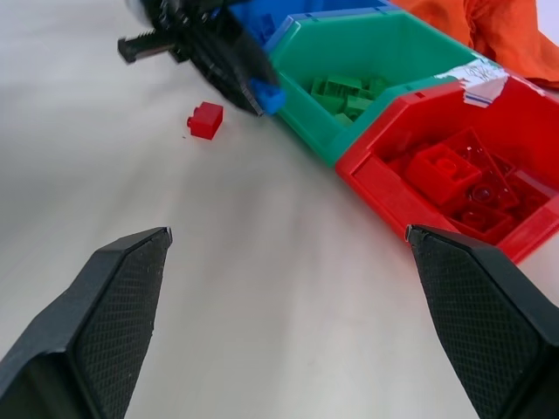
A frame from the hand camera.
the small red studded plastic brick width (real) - 24mm
